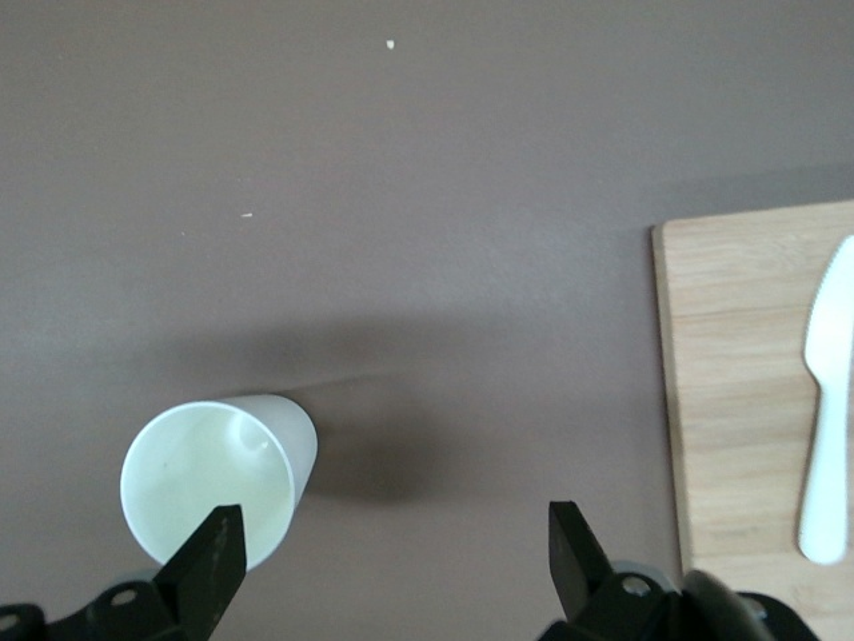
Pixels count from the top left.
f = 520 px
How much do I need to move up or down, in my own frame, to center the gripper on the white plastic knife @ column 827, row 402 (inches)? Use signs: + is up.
0.2

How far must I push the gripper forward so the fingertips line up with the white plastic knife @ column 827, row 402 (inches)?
4.2

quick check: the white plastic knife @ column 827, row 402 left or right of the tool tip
right

